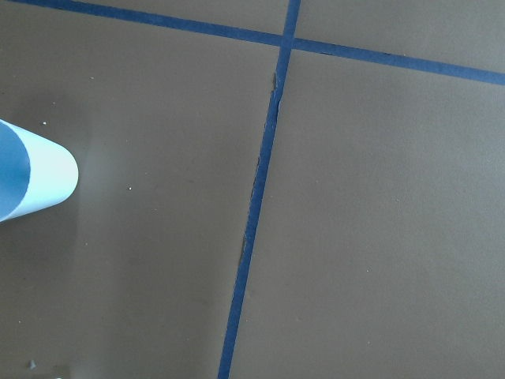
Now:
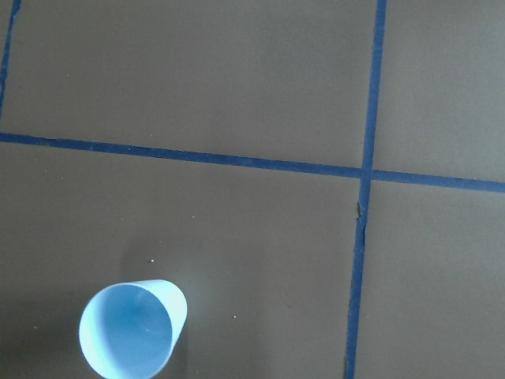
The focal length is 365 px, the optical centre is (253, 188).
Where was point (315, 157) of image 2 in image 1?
[232, 19]
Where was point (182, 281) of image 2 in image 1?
[76, 147]
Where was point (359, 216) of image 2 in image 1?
[274, 89]
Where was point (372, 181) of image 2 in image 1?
[293, 50]
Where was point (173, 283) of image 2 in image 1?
[65, 148]
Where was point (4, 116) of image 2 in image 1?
out of view
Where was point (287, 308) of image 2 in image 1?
[188, 182]
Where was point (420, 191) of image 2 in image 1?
[344, 65]
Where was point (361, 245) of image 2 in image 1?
[273, 120]
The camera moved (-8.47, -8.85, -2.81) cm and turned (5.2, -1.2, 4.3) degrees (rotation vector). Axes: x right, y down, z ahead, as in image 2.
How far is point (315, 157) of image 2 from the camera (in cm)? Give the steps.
In image 1: (232, 19)
Lens distortion: small
Corrected for the turn = (232, 19) rotated by (-5.2, 1.2, -4.3) degrees = (229, 60)
Disparity in y = 60 - 157 = -97 px
Pixels from centre = 60 - 188 = -128 px
Depth = (focal length * move down - pixels from centre * move ahead) / disparity = (365 * (-8.85) - (-128) * (-2.81)) / (-97) = (-3230.25 - 359.68) / (-97) = -3589.93 / (-97) = 37.0 cm
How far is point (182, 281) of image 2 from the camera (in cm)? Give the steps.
In image 1: (76, 147)
Lens distortion: small
Corrected for the turn = (76, 147) rotated by (-5.2, 1.2, -4.3) degrees = (85, 193)
Disparity in x = 85 - 182 = -97 px
Pixels from centre = 85 - 253 = -168 px
Depth = (focal length * move right - pixels from centre * move ahead) / disparity = (365 * (-8.47) - (-168) * (-2.81)) / (-97) = (-3091.55 - 472.08) / (-97) = -3563.63 / (-97) = 36.7 cm
